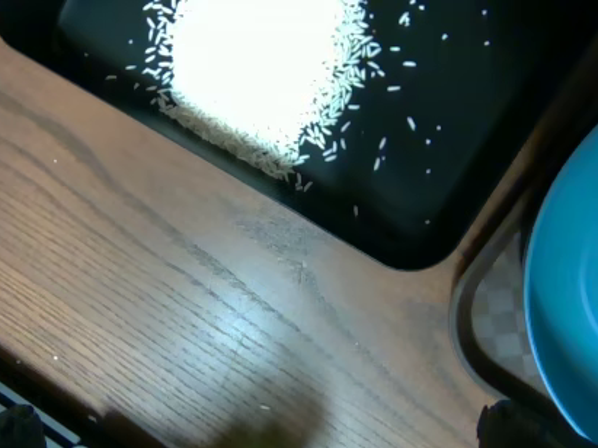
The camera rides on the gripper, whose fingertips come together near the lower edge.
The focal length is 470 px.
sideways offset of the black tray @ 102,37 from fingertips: left 91 mm
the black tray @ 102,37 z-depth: 275 mm
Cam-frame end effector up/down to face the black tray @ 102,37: up
